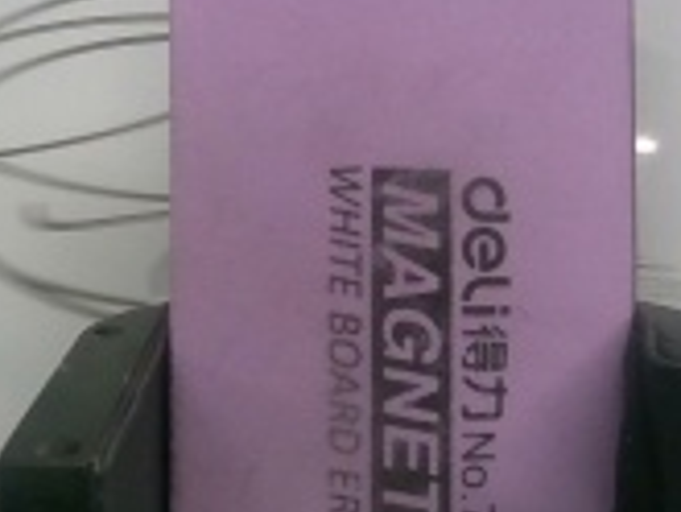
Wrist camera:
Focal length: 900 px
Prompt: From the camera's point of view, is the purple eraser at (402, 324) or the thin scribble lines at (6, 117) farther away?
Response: the thin scribble lines

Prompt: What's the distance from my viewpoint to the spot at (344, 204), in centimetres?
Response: The depth is 8.6 centimetres.

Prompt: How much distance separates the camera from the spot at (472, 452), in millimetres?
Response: Approximately 89 millimetres.

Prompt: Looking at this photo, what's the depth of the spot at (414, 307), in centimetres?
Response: Maybe 8.8 centimetres.

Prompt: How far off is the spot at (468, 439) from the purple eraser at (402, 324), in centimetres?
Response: That's roughly 1.4 centimetres.

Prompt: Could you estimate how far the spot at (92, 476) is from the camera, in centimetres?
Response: The depth is 6.7 centimetres.

